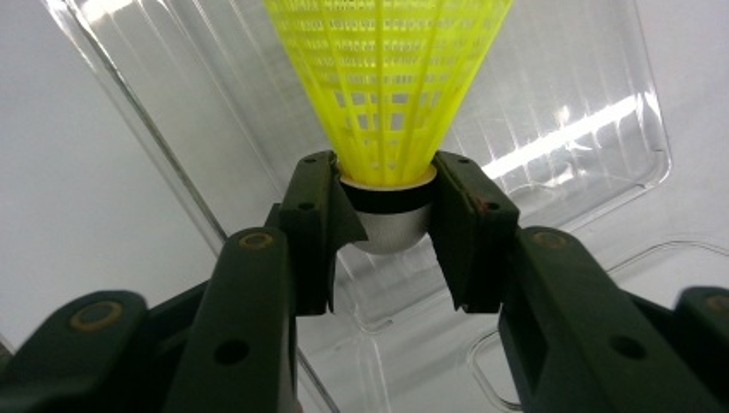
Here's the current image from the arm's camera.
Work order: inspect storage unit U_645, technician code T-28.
### Distance of the yellow shuttlecock at x=389, y=81 from the lens? Roughly is fine. Tell me briefly.
That's 0.08 m.

### Can you tell if point x=661, y=21 is closer to the camera than point x=654, y=317?
no

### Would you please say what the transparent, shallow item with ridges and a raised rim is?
A clear plastic tray

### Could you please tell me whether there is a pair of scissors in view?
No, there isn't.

### depth of point x=688, y=219
Roughly is fine. Tell me briefly.
Around 0.17 m.

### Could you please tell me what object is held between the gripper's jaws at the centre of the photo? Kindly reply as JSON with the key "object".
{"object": "shuttlecock"}

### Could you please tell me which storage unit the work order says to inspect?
The work order says to inspect storage unit U_645.

